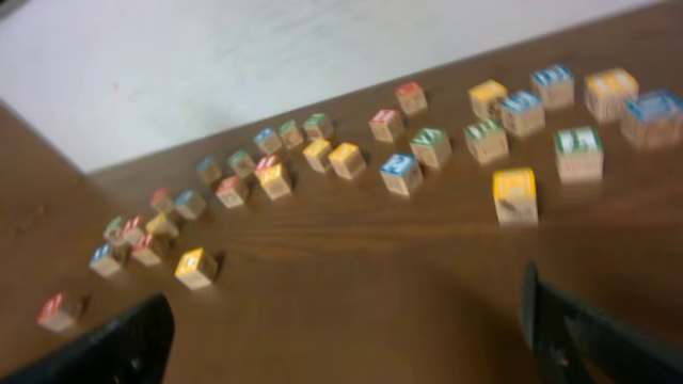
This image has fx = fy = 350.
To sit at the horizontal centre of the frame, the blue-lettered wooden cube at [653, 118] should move left.
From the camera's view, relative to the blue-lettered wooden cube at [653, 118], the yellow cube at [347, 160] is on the left.
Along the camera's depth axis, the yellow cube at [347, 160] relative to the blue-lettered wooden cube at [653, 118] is farther.
